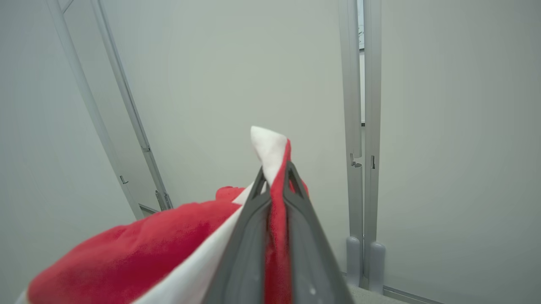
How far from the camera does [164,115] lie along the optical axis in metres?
0.856

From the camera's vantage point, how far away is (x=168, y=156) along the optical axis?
0.964 m

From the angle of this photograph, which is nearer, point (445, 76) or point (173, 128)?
point (445, 76)

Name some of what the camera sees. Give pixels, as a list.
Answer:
- garment (127,257)

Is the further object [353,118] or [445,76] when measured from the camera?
[353,118]

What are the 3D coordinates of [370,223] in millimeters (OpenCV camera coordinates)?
(271, 194, 560)

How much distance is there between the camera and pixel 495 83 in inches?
12.92

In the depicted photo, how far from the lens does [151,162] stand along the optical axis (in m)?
1.064

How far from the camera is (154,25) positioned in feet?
2.218

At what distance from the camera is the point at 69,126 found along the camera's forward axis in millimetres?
670

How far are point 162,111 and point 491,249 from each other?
1.074 m

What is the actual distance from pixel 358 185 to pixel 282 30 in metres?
0.426

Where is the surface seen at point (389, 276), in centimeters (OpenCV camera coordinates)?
(34.3, 35.7, 58.3)

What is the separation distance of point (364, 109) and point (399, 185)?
0.199 m

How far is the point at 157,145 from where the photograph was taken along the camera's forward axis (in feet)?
3.200

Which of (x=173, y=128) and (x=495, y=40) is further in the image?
(x=173, y=128)

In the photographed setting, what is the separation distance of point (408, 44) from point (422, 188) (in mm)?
304

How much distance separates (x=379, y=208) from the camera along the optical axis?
0.532 m
